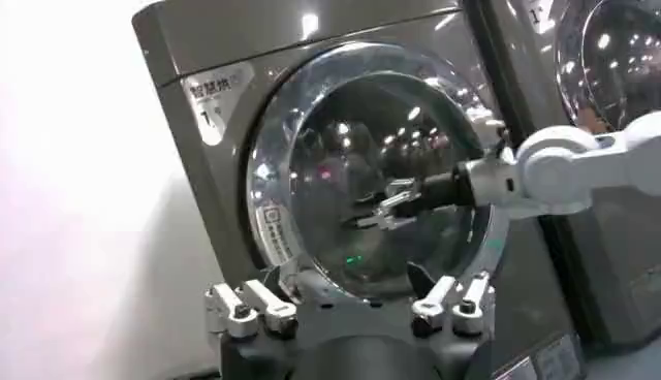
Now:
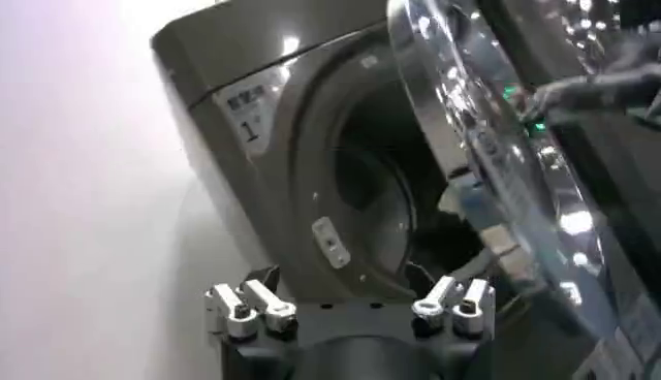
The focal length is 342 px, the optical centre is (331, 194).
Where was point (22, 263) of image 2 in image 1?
[18, 194]
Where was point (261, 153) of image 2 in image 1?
[215, 143]
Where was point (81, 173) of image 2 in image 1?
[82, 120]
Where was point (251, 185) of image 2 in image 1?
[202, 171]
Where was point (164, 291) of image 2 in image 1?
[143, 242]
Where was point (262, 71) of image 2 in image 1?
[232, 65]
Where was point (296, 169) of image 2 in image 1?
[247, 163]
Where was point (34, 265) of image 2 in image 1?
[29, 198]
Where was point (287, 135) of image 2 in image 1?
[244, 130]
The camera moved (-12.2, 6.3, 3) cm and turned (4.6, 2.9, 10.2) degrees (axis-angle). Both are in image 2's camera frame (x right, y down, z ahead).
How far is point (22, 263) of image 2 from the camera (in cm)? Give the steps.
Match in image 1: (18, 194)
Lens distortion: small
Without the rotation = (18, 194) rotated by (-4.6, -2.9, -10.2) degrees = (-11, 283)
Parallax in x = -11 − 22 = -33 px
Pixels from centre = -11 − 331 = -342 px
Depth = (focal length × move right − pixels from centre × move ahead) ÷ parallax = (342 × (-12.2) − (-342) × 3) ÷ (-33) = (-4172.4 − (-1026)) ÷ (-33) = -3146.4 ÷ (-33) = 95.3 cm
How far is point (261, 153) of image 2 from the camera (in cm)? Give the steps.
Match in image 1: (215, 143)
Lens distortion: small
Without the rotation = (215, 143) rotated by (-4.6, -2.9, -10.2) degrees = (191, 193)
Parallax in x = 191 − 261 = -70 px
Pixels from centre = 191 − 331 = -140 px
Depth = (focal length × move right − pixels from centre × move ahead) ÷ parallax = (342 × (-12.2) − (-140) × 3) ÷ (-70) = (-4172.4 − (-420)) ÷ (-70) = -3752.4 ÷ (-70) = 53.6 cm
